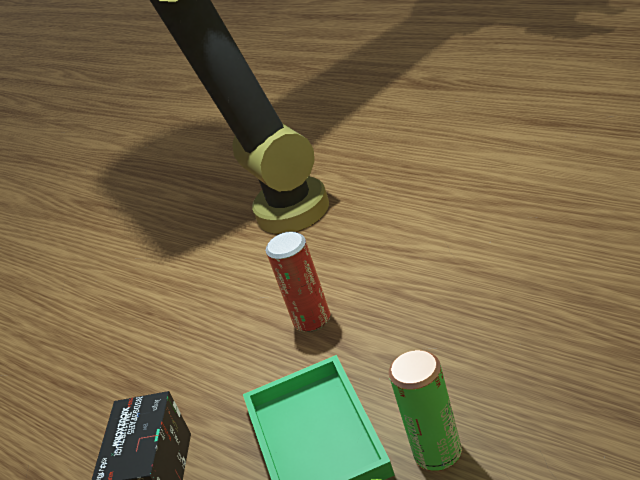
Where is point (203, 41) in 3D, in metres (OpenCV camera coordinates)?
(-0.158, -0.270, 1.186)

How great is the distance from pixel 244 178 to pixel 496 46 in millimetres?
573

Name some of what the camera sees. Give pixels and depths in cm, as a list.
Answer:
- tray (316, 427): 102.1 cm

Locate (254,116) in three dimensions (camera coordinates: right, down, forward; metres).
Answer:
(-0.095, -0.180, 1.270)

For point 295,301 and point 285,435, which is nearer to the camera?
point 285,435

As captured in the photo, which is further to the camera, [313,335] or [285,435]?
[313,335]

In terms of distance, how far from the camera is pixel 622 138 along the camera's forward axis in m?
1.34

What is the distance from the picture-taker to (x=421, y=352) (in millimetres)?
886

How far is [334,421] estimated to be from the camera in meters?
1.02

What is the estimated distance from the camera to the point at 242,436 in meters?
1.04

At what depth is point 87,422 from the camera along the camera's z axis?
44.83 inches

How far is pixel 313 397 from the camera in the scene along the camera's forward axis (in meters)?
1.06

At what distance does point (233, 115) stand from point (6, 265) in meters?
0.55

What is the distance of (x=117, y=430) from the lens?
1.00 metres

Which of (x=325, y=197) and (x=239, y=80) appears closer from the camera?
(x=239, y=80)

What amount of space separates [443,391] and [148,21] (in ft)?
5.92

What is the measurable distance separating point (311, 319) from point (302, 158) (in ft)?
0.94

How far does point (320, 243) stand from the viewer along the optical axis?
132.6 cm
